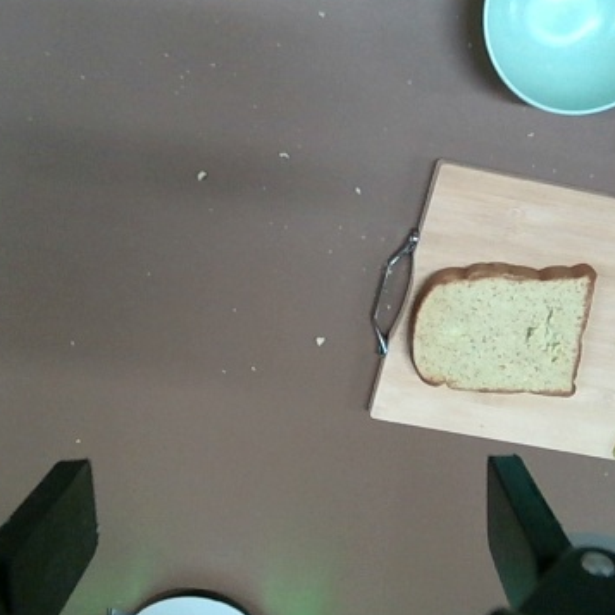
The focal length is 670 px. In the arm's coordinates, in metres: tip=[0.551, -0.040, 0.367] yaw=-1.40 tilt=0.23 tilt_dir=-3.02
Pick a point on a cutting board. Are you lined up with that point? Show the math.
Cutting board: pixel (483, 214)
Where the gripper would land: (321, 140)
Offset right in the picture ≈ 0.124 m
Offset up in the picture ≈ -0.057 m
Picture right, in the arm's axes = (cos(yaw), sin(yaw)) = (cos(-1.40), sin(-1.40)) = (0.170, -0.985)
Picture up, in the arm's axes = (-sin(yaw), cos(yaw)) = (0.985, 0.170)
Move = offset right · picture right + offset up · picture up = 0.124 · (0.170, -0.985) + (-0.057) · (0.985, 0.170) = (-0.035, -0.132) m
Goal = tip + move = (0.551, -0.040) + (-0.035, -0.132) = (0.516, -0.172) m
Length of the move = √((-0.035)² + (-0.132)²) = 0.137 m
Lined up (within 0.02 m)? 0.137 ≥ 0.02, so no
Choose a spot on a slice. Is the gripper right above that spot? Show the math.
Slice: pixel (498, 326)
Where the gripper would land: (321, 140)
Offset right in the picture ≈ 0.138 m
Offset up in the picture ≈ -0.146 m
Picture right, in the arm's axes = (cos(yaw), sin(yaw)) = (cos(-1.40), sin(-1.40)) = (0.170, -0.985)
Picture up, in the arm's axes = (-sin(yaw), cos(yaw)) = (0.985, 0.170)
Move = offset right · picture right + offset up · picture up = 0.138 · (0.170, -0.985) + (-0.146) · (0.985, 0.170) = (-0.120, -0.161) m
Goal = tip + move = (0.551, -0.040) + (-0.120, -0.161) = (0.431, -0.201) m
Length of the move = √((-0.120)² + (-0.161)²) = 0.201 m
Lined up (within 0.02 m)? 0.201 ≥ 0.02, so no
